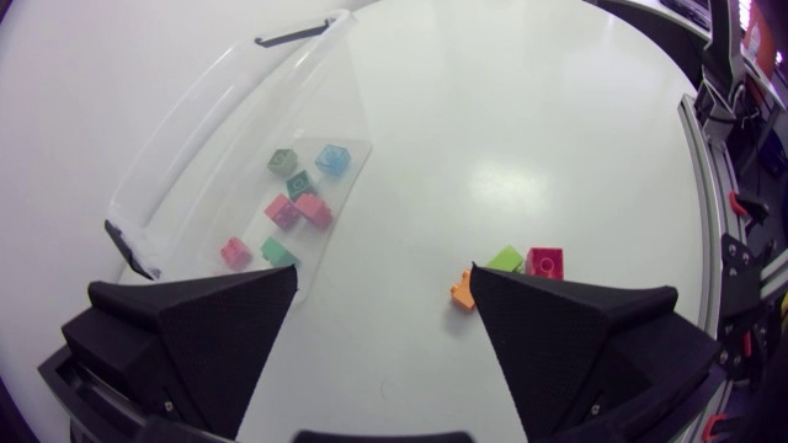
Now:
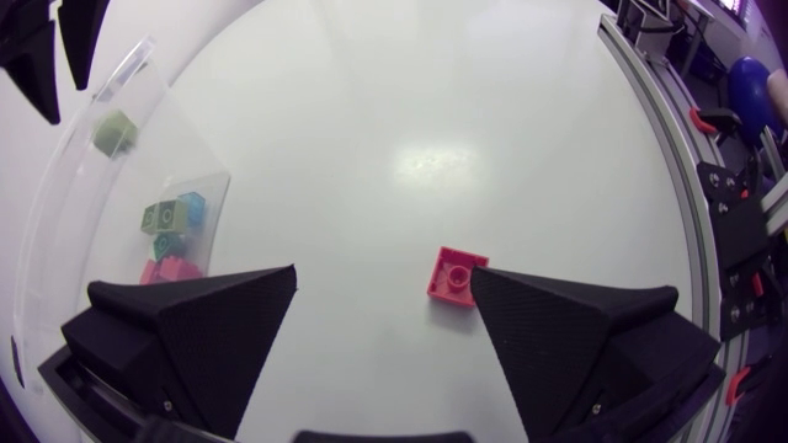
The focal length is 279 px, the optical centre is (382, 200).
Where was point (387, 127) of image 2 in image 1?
[508, 143]
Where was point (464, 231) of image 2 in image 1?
[551, 233]
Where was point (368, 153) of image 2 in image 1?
[492, 159]
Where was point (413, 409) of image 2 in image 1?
[487, 354]
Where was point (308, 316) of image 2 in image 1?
[425, 268]
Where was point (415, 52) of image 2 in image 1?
[534, 88]
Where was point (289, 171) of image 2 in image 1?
[426, 156]
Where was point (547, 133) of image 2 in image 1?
[620, 180]
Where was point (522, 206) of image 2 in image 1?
[593, 226]
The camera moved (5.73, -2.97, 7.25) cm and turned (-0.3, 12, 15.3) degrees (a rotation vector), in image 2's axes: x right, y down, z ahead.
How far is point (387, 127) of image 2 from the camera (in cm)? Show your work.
Same point in image 1: (508, 143)
Lens distortion: too large to triangulate
Depth ≈ 25.7 cm
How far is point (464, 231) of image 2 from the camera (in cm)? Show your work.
Same point in image 1: (551, 233)
Lens distortion: too large to triangulate
Depth ≈ 19.5 cm
